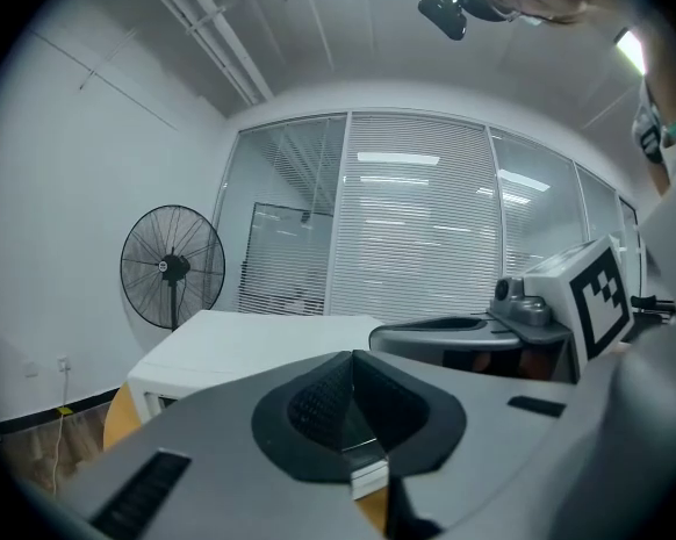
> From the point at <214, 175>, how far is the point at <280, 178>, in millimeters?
740 mm
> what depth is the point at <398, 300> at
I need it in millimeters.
969 mm
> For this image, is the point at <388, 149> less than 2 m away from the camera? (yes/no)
yes
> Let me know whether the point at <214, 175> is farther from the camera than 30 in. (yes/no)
yes
